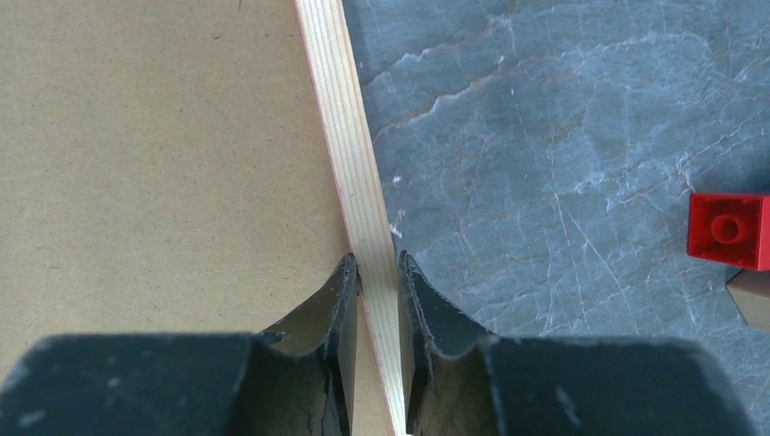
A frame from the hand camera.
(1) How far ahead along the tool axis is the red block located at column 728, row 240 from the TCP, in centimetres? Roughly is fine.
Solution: About 2 cm along the axis.
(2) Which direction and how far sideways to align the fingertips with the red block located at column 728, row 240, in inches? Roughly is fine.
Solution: Maybe 6 in right.
